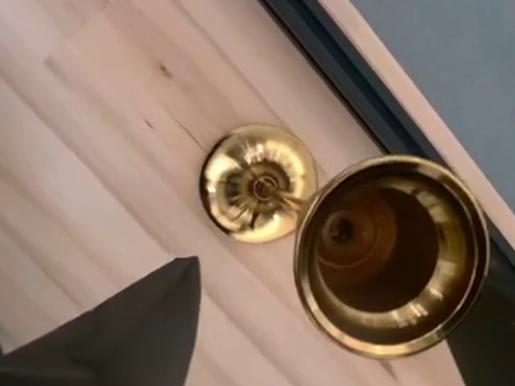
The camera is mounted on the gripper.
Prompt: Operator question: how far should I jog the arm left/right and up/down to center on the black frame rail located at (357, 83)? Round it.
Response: It needs 3 cm to the right and 2 cm up.

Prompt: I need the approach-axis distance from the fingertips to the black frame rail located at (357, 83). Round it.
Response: Something like 16 cm.

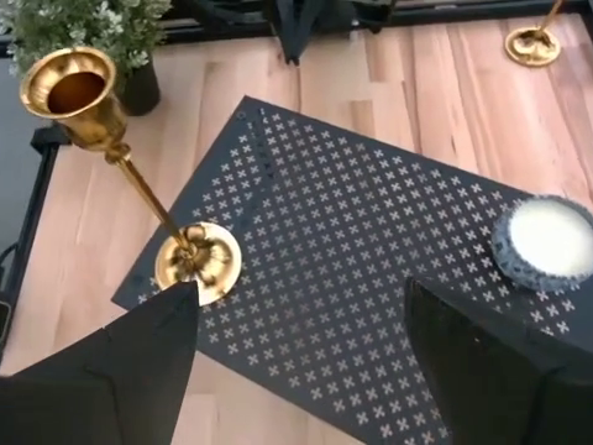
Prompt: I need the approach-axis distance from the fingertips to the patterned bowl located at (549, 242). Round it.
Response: Something like 14 cm.

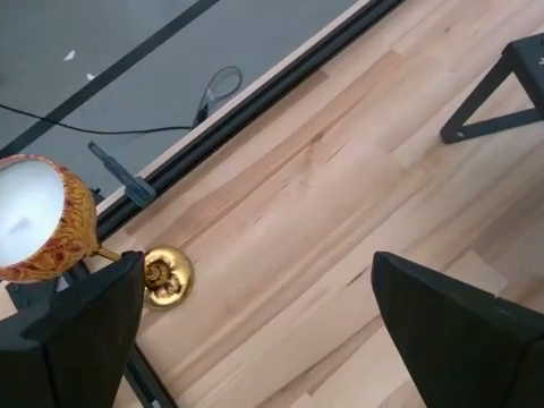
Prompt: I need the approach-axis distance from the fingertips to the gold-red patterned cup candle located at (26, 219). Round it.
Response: Something like 7 cm.

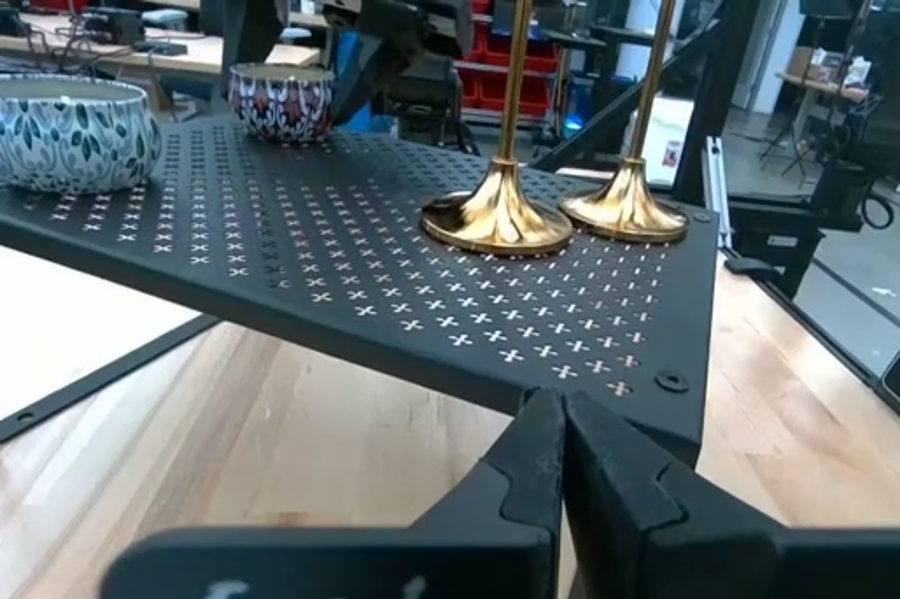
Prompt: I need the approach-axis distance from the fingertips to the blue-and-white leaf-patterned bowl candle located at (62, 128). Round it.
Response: Something like 12 cm.

